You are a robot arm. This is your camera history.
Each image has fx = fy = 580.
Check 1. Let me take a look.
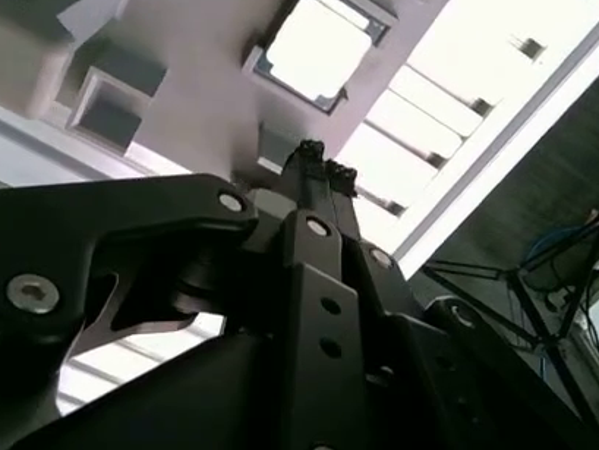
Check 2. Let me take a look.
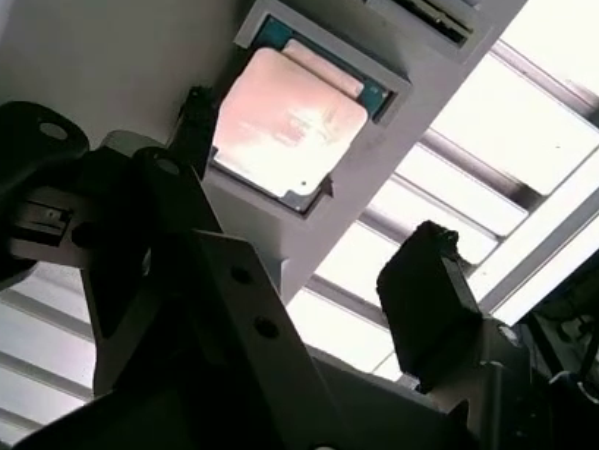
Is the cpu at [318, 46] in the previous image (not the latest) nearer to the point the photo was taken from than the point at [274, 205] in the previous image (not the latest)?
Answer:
no
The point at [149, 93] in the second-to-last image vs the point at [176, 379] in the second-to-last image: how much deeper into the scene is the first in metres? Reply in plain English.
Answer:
I'd say 0.208 meters.
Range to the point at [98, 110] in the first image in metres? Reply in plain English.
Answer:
That's 0.309 meters.
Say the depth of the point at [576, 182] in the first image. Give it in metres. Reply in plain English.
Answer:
The point at [576, 182] in the first image sits about 1.343 meters away.
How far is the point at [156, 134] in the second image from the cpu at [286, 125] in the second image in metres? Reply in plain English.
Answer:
It's about 0.050 meters.
